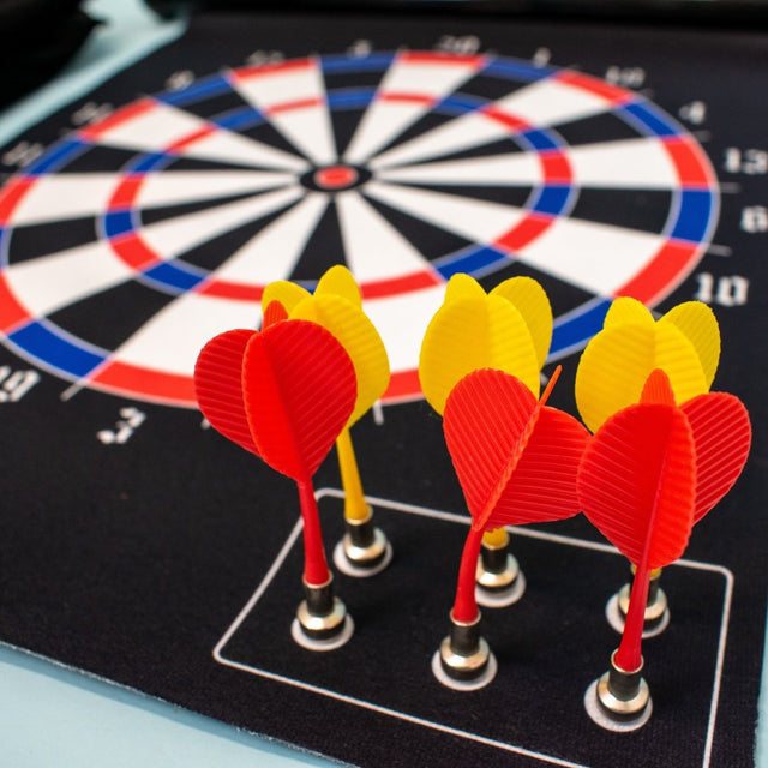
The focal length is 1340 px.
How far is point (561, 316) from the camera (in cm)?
55.5
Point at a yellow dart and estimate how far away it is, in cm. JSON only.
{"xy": [489, 346], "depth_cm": 36.1}
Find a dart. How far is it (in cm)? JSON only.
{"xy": [653, 509], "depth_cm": 32.1}
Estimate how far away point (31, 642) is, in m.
0.42
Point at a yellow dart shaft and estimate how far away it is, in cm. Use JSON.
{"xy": [351, 479], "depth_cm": 40.6}
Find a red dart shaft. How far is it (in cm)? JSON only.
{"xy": [635, 622], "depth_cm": 35.2}
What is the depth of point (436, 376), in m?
0.37
